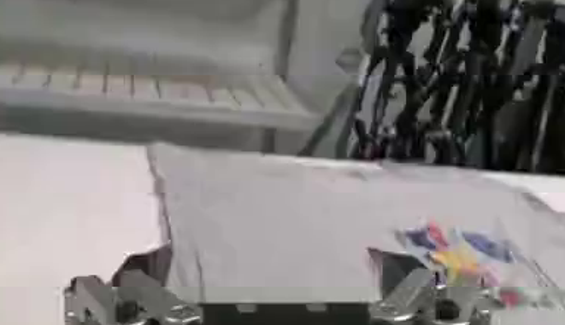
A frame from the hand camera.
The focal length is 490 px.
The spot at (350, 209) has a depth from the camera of five hundred ninety-eight millimetres.
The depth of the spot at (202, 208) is five hundred twenty-six millimetres.
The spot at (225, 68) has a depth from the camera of one thousand three hundred fifty-six millimetres.
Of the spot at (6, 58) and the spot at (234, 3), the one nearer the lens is the spot at (6, 58).
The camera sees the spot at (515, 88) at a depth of one thousand five hundred eighty-four millimetres.
